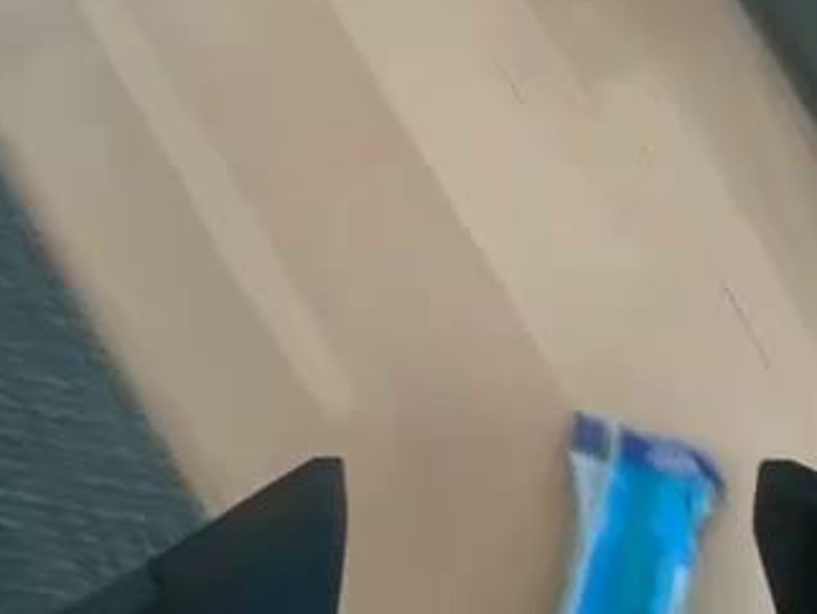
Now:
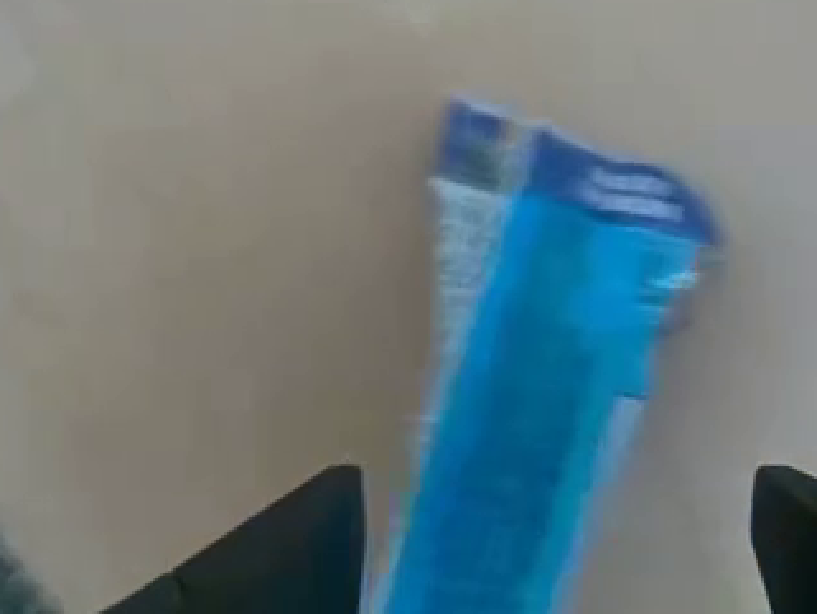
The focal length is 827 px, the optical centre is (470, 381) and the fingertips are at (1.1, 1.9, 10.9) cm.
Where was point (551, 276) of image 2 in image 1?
[635, 508]
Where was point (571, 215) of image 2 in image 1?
[644, 472]
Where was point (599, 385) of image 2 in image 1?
[667, 557]
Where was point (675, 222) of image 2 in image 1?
[699, 474]
